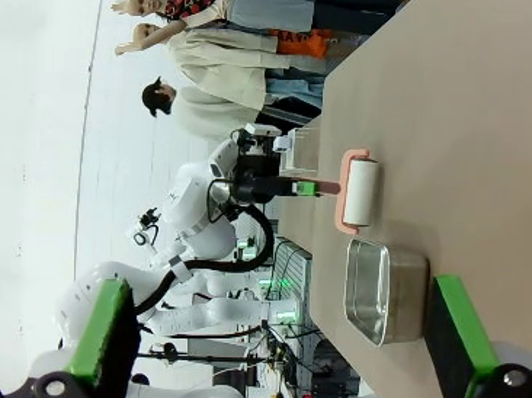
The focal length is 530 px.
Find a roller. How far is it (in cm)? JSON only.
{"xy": [359, 170], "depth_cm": 80.9}
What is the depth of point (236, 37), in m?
3.274
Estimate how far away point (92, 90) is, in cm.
395.3
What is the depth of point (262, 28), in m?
3.244
